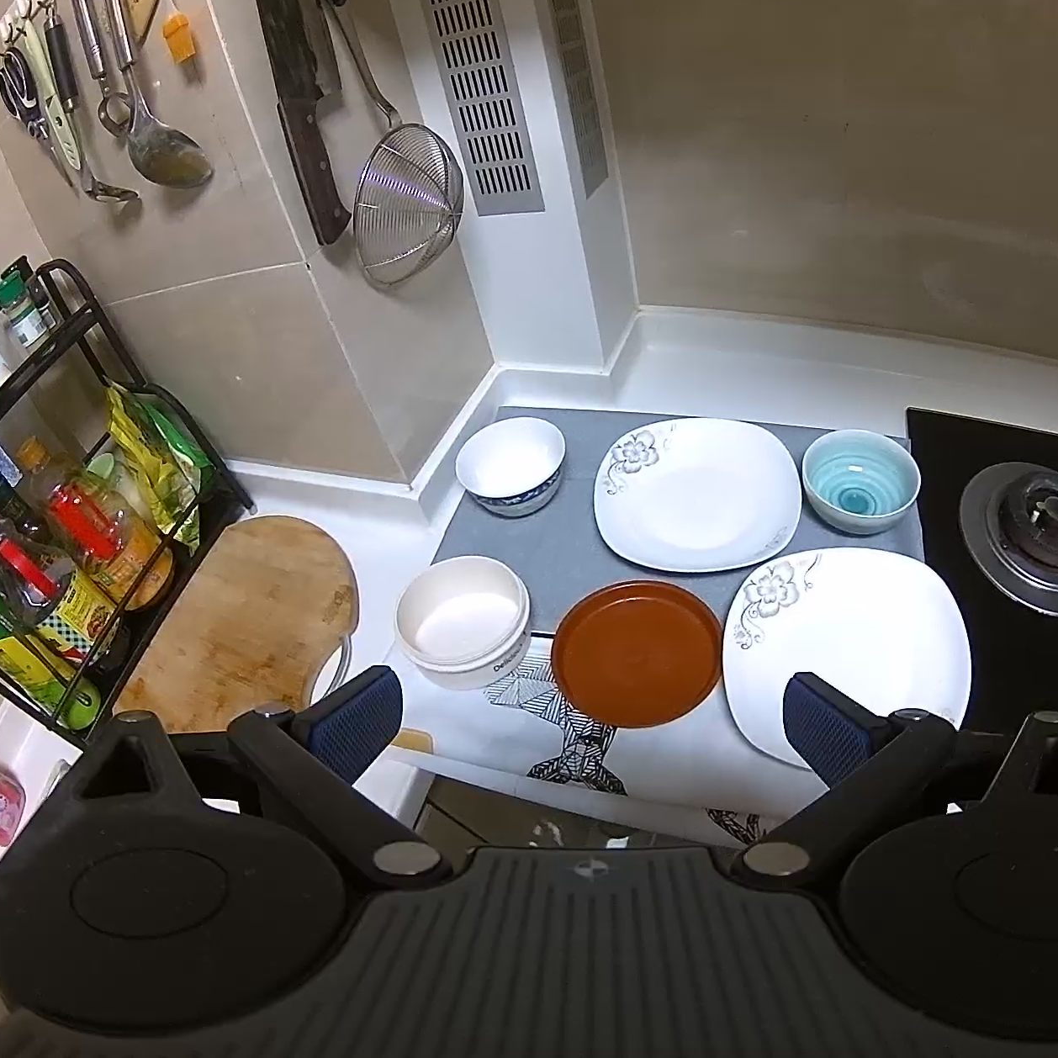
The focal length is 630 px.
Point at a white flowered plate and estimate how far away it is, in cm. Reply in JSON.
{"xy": [700, 494], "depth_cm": 64.6}
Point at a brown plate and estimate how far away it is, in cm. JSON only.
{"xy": [634, 649], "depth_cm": 54.1}
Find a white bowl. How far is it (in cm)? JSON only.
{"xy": [508, 463], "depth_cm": 65.5}
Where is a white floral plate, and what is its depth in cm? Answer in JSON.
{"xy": [868, 619], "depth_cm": 52.0}
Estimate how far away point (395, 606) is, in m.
0.564
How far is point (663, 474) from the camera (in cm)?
66.9
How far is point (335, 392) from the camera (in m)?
0.566
